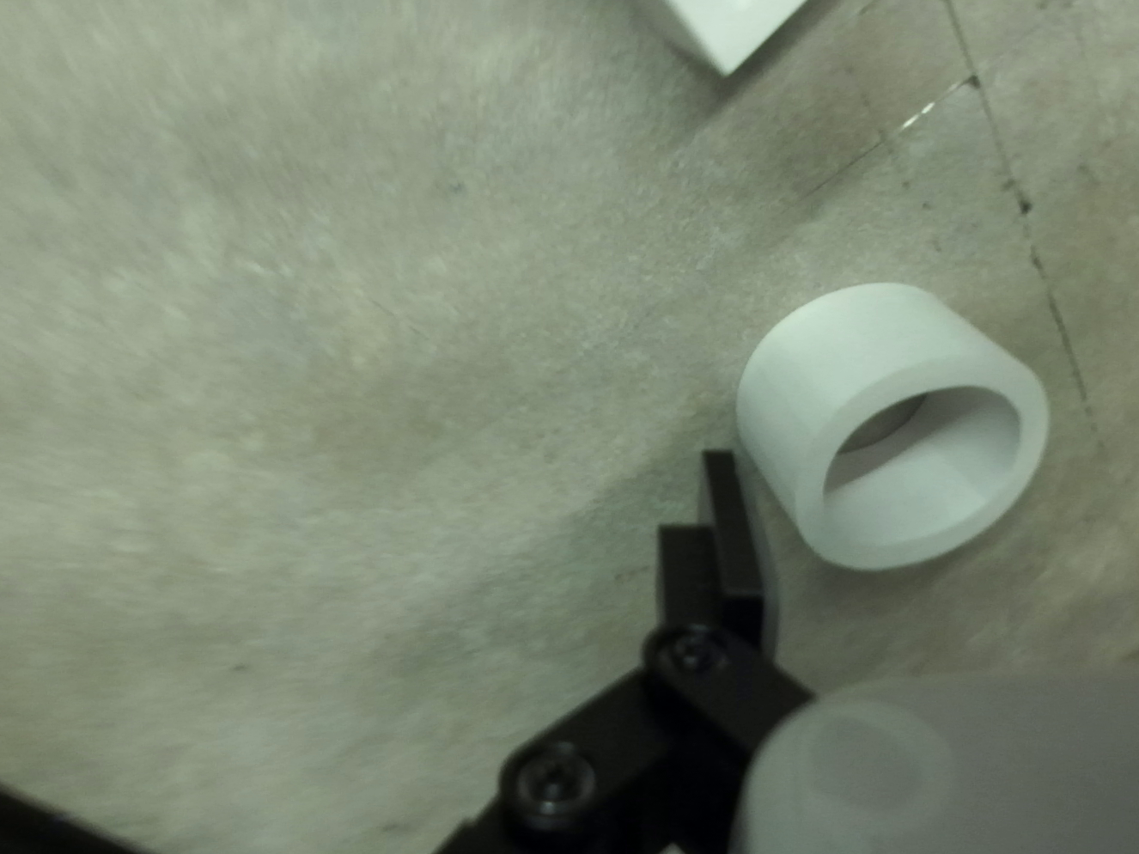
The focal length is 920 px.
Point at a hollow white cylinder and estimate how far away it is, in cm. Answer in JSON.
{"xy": [814, 391], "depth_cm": 21.2}
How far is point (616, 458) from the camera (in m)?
0.24
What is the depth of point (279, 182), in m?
0.18
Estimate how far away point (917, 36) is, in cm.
20.4
